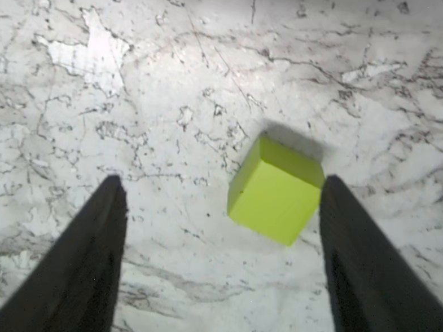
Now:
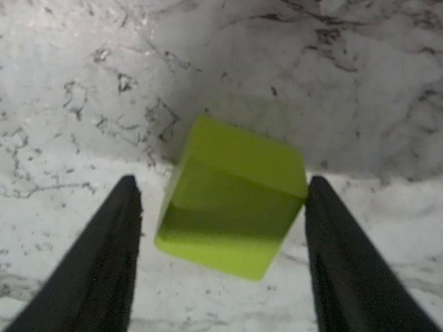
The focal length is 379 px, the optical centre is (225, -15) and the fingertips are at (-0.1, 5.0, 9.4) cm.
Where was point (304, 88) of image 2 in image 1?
[327, 125]
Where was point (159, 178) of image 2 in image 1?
[227, 175]
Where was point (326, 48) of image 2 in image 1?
[343, 102]
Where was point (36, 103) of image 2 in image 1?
[159, 118]
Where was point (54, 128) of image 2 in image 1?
[166, 135]
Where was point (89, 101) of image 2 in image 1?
[193, 119]
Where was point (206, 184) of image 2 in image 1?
[260, 181]
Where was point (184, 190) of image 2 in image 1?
[246, 183]
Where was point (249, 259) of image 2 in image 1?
[285, 230]
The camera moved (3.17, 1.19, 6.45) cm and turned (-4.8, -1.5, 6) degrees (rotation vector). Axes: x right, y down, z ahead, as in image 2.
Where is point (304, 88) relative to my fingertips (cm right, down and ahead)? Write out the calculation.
Same point in image 1: (327, 125)
Lens distortion: small
Without the rotation = (327, 125) rotated by (4.8, 1.5, -6) degrees = (347, 79)
Disparity in x = 347 - 304 = 43 px
Pixels from centre = 347 - 225 = 122 px
Depth = (focal length · move right - pixels from centre · move ahead) / disparity = (379 · 3.17 - 122 · 6.45) / 43 = (1201.43 - 786.9) / 43 = 414.53 / 43 = 9.6 cm
Right of the camera = (x - centre x) · depth / focal length = (304 - 225) · 9.6 / 379 = 2.0 cm
Down from the camera = (y - centre y) · depth / focal length = (88 - (-15)) · 9.6 / 379 = 2.6 cm
Offset = (right, down, depth) - fingertips = (2.0, 2.6, 9.6) - (-0.1, 5.0, 9.4) = (2.1, -2.4, 0.2) cm
Would closing now pinch that exact spot? no
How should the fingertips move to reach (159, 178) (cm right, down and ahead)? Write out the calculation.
Same point in image 1: (227, 175)
Lens distortion: small
Without the rotation = (227, 175) rotated by (4.8, 1.5, -6) degrees = (254, 135)
Disparity in x = 254 - 159 = 95 px
Pixels from centre = 254 - 225 = 29 px
Depth = (focal length · move right - pixels from centre · move ahead) / disparity = (379 · 3.17 - 29 · 6.45) / 95 = (1201.43 - 187.05) / 95 = 1014.38 / 95 = 10.7 cm
Right of the camera ≈ -1.8 cm
Down from the camera ≈ 5.1 cm
Offset = (right, down, depth) - fingertips = (-1.8, 5.1, 10.7) - (-0.1, 5.0, 9.4) = (-1.7, 0.1, 1.3) cm
Would closing now pinch that exact spot? maybe
